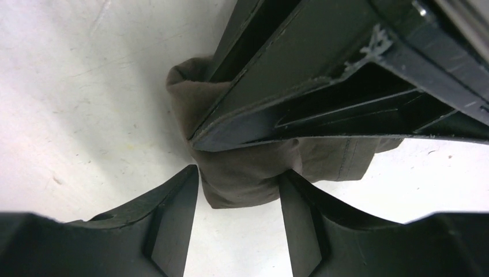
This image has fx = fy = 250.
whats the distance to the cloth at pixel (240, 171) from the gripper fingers 1.2in.
